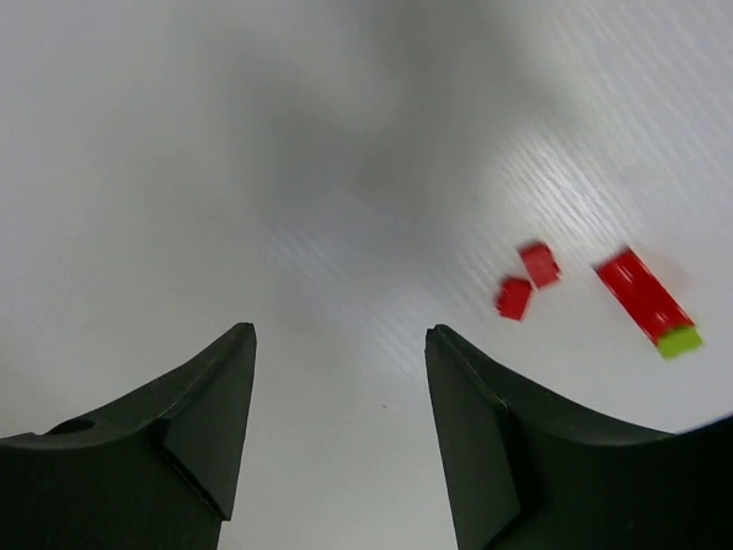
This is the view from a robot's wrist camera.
Question: If the wrist camera were rolled a half turn about its viewing axis before the shot, which side of the small red plastic brick located at [515, 293] would the small yellow-green plastic brick located at [685, 338] appear on, right or left?
Answer: left

Question: If the small yellow-green plastic brick located at [685, 338] and the small red plastic brick located at [515, 293] are sorted by x with reverse=True, which ends up last, the small red plastic brick located at [515, 293] or the small yellow-green plastic brick located at [685, 338]?
Answer: the small red plastic brick

